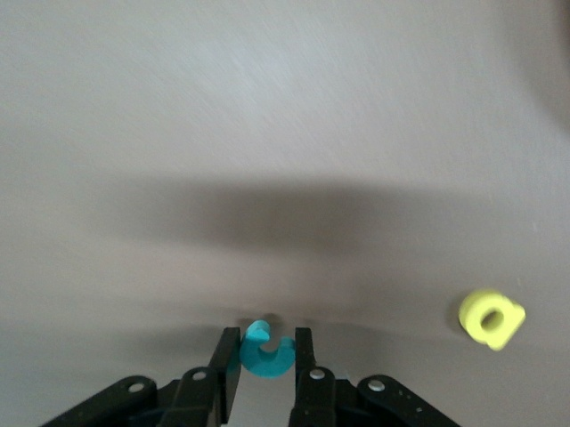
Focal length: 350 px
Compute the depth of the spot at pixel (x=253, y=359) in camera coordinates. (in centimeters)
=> 14.9
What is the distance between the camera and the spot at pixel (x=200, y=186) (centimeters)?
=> 15.7
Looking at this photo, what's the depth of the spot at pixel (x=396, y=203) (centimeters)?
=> 15.8
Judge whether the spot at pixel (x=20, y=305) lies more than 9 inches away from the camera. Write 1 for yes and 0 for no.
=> 0
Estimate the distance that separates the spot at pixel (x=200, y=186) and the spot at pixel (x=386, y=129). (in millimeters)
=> 86
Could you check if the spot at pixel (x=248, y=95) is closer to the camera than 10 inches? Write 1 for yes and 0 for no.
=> 1
